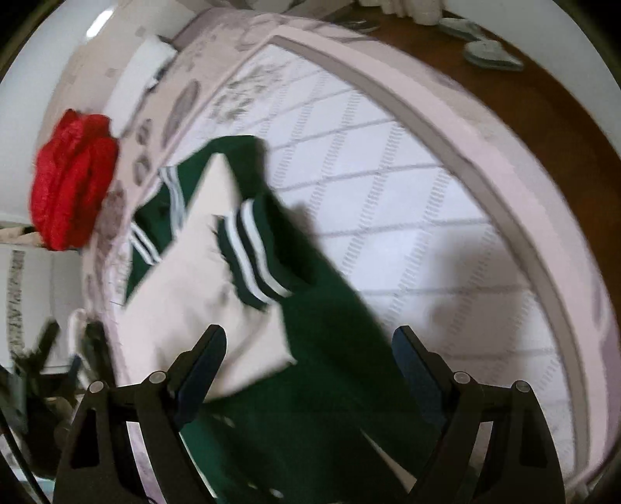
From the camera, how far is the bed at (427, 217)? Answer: ~19cm
